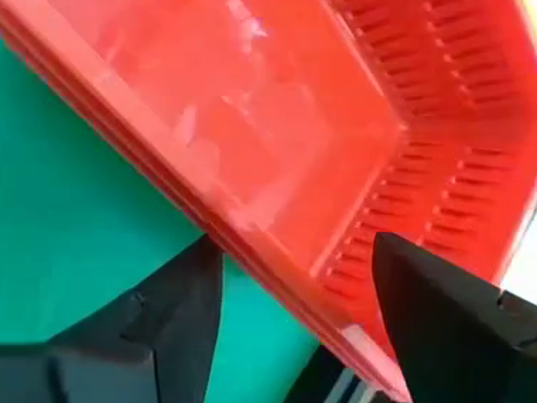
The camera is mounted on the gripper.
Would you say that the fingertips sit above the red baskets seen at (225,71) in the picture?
no
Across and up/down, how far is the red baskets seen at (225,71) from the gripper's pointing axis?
0.8 in to the left and 1.3 in up
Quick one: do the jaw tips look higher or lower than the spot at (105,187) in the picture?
lower
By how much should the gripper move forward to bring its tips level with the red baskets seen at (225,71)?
around 2.6 in
